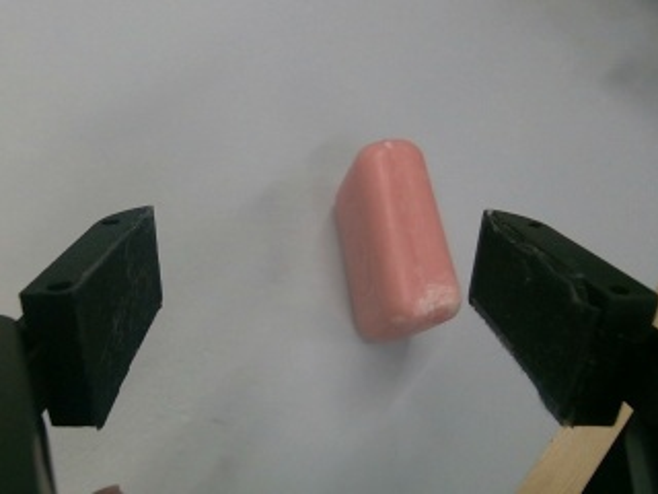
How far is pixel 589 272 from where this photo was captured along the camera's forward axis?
3.21 inches

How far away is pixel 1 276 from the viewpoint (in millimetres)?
184

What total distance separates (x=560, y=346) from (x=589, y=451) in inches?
6.59

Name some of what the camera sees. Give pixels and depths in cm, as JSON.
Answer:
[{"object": "pink block", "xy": [391, 241], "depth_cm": 17.2}]

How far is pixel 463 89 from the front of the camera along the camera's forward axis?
0.907 ft

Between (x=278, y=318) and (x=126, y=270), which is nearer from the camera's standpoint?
(x=126, y=270)

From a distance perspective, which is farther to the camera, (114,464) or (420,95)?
(420,95)

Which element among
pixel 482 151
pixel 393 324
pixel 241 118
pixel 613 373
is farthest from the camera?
pixel 482 151

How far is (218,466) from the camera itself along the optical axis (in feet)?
0.58

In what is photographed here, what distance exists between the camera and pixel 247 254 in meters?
0.21

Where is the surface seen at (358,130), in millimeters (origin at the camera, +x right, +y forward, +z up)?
(16, 251, 65)

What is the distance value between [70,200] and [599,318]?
0.698 ft

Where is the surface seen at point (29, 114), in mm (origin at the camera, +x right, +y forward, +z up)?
(-153, 214, 68)

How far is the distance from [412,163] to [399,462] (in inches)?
4.97

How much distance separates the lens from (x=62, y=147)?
0.695 ft

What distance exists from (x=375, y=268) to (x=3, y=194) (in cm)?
17.6

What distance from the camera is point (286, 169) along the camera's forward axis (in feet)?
0.77

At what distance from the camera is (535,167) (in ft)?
0.88
